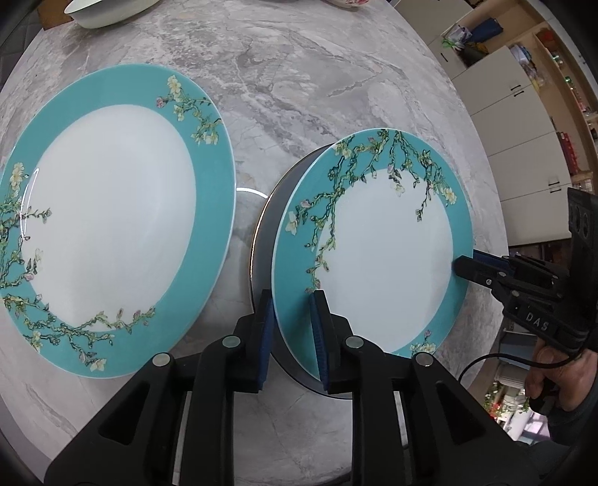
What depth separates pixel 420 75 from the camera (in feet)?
0.784

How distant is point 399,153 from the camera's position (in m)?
0.140

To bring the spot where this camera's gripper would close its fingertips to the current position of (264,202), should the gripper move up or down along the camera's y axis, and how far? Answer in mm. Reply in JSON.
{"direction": "up", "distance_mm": 59}

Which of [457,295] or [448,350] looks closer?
[457,295]

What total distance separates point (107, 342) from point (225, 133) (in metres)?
0.140

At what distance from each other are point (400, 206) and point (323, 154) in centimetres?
7.4

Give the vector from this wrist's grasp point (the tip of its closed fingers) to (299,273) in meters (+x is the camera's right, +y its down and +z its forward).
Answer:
(0.004, -0.017, -0.010)

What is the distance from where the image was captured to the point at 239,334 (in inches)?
3.36

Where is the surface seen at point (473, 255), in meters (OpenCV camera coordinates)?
(0.170, 0.015, 0.167)

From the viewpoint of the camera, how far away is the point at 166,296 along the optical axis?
113mm

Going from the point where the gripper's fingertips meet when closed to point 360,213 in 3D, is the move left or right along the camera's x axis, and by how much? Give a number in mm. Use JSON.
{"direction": "right", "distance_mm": 43}

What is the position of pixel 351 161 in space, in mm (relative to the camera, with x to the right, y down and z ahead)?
(35, -46, 128)

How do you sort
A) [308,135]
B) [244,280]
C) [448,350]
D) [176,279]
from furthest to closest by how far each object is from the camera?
[448,350]
[308,135]
[244,280]
[176,279]

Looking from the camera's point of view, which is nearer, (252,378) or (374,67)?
(252,378)

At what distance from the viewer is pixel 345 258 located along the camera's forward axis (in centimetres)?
13.7

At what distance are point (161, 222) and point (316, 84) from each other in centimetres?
17.1

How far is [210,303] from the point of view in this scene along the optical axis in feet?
0.431

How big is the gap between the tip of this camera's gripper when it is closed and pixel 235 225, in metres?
0.057

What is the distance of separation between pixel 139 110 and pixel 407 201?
0.206 metres

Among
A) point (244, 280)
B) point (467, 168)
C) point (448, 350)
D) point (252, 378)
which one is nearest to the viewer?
point (252, 378)

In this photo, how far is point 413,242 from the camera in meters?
0.155

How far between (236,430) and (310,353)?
92mm

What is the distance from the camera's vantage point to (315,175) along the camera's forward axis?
4.58 inches

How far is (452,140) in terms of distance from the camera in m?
0.232

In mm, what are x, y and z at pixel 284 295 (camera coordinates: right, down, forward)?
(-4, 28, 112)

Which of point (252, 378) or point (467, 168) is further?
point (467, 168)

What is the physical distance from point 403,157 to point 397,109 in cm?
10.8
